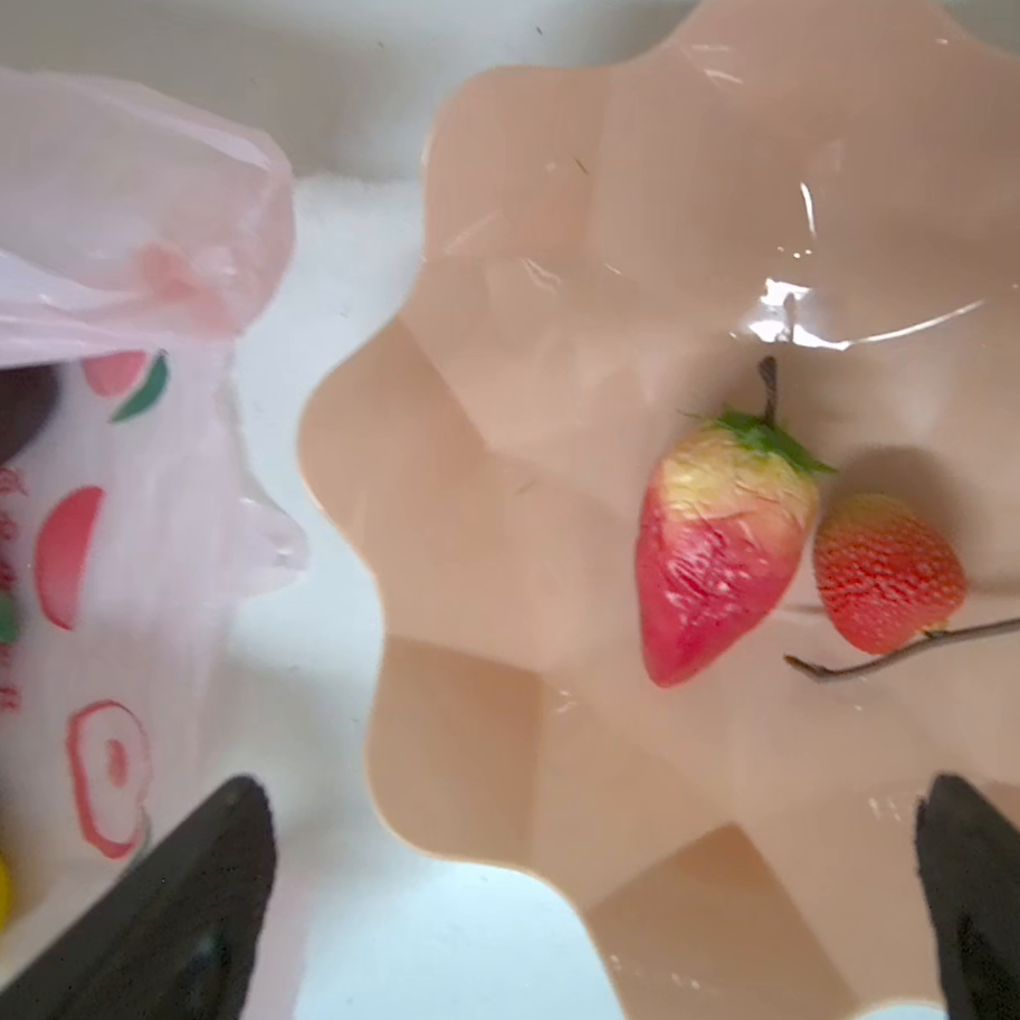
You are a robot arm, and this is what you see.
Q1. Can you estimate how wide the small strawberry seen at (892, 580) actually is?
A1. about 0.036m

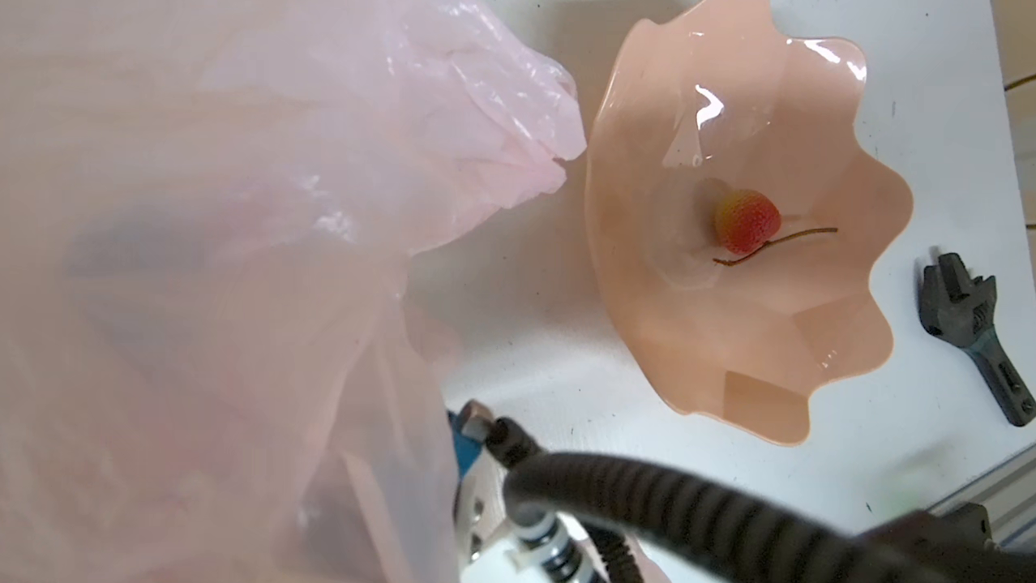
Q2. Can you estimate how wide the peach plate actually is?
A2. about 0.209m

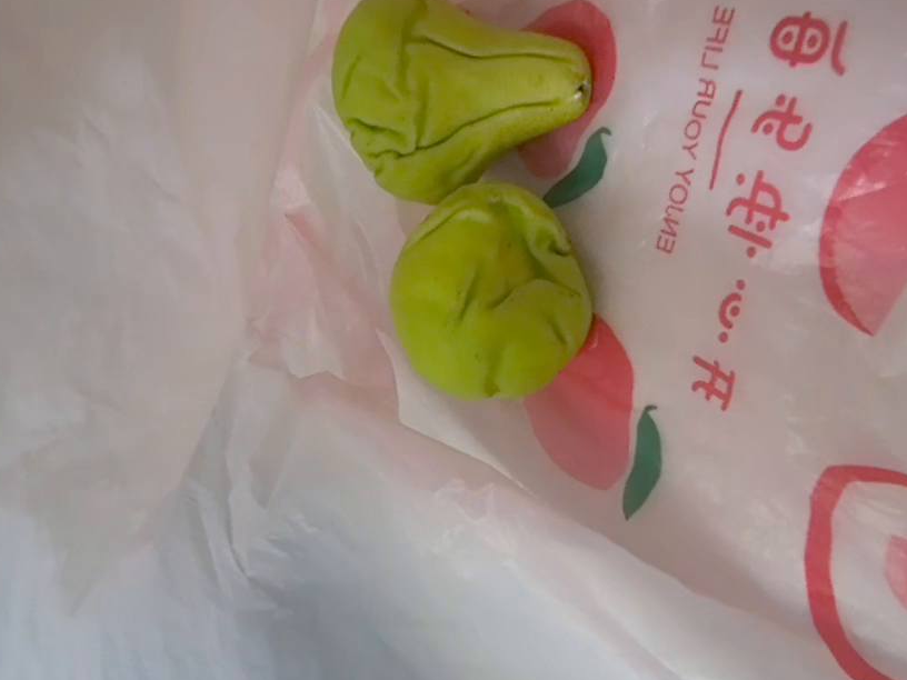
Q3. Can you estimate how wide the green pear seen at (446, 89) actually is?
A3. about 0.069m

